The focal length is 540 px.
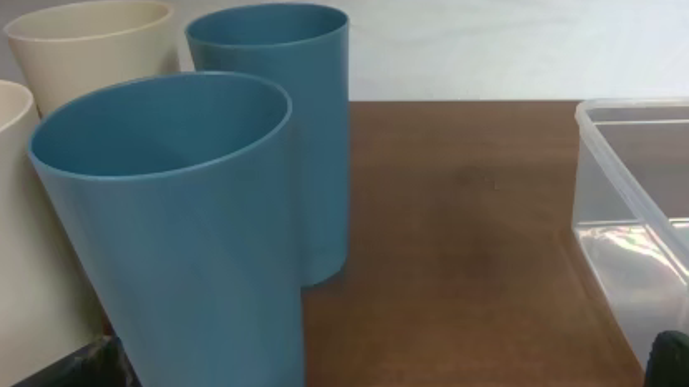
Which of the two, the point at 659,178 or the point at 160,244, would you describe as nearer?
the point at 160,244

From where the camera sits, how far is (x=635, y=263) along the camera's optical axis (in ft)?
0.93

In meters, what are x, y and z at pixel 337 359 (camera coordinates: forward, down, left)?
(0.315, 0.095, 0.003)

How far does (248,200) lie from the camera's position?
0.18 m

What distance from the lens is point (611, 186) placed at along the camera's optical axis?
11.18 inches

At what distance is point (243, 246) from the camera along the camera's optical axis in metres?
0.19

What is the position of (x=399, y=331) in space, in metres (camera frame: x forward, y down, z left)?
(0.329, 0.083, -0.034)

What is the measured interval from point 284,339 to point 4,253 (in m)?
0.12

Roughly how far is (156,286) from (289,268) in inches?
1.99

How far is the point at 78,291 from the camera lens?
0.894ft

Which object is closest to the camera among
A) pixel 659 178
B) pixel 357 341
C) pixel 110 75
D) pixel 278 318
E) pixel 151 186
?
pixel 151 186

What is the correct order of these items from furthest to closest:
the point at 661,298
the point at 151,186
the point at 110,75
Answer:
the point at 110,75
the point at 661,298
the point at 151,186

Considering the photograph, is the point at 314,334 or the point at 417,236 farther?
the point at 417,236

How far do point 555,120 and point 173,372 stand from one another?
1.538ft

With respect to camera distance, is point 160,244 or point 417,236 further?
point 417,236

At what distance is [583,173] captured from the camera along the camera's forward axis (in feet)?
1.15

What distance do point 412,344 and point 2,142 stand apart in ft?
0.74

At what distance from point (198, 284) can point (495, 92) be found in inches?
19.74

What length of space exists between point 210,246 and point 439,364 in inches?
6.83

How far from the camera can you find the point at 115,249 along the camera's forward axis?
0.18m

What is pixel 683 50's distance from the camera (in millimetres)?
566

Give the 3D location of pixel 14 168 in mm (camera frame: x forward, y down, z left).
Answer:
(224, -10, 129)

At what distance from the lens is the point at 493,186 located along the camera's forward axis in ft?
1.50
